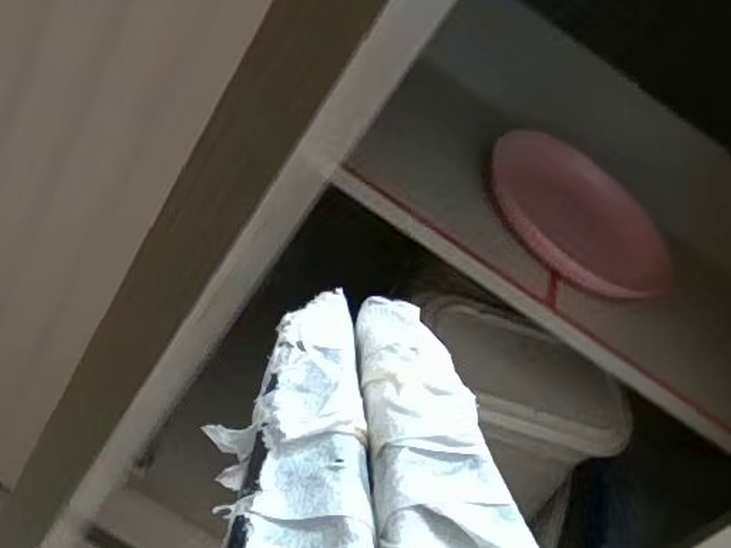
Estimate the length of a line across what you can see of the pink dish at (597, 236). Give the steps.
Real span: about 19.9 cm
Endpoints: (492, 149), (665, 293)
Span in the image = sqrt((665 - 492)^2 + (293 - 149)^2) = 225 px
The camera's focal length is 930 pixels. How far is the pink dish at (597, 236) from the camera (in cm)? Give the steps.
Distance from the camera = focal length * real span / span in the image = 930 * 19.9 / 225 = 82.3 cm
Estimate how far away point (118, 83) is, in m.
0.59
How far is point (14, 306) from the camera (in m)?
0.76
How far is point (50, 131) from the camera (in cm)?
63.5
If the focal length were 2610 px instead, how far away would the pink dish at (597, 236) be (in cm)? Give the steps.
Distance from the camera = focal length * real span / span in the image = 2610 * 19.9 / 225 = 230.8 cm
